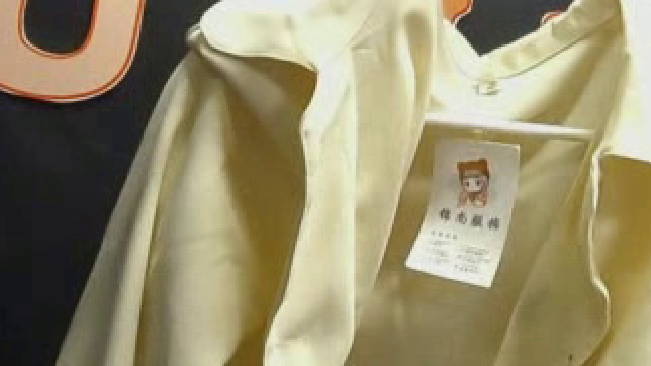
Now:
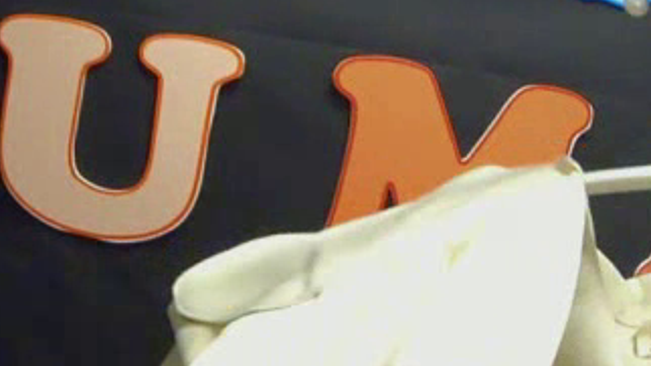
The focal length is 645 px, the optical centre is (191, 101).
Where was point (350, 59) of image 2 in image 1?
out of view
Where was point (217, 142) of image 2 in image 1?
[151, 11]
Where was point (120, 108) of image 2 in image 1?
out of view
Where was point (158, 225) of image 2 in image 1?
[98, 84]
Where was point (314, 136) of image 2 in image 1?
hidden
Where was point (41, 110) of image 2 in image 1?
out of view
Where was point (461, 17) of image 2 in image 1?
out of view
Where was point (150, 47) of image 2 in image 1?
out of view
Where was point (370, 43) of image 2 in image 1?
out of view
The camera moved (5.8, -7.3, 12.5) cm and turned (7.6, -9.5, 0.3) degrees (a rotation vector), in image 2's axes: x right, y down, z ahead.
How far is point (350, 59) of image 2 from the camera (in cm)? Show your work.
Same point in image 1: out of view, so can't triangulate
Estimated depth: about 76.0 cm
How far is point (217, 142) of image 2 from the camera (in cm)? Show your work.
Same point in image 1: (151, 11)
Lens distortion: too large to triangulate
Estimated depth: about 77.8 cm
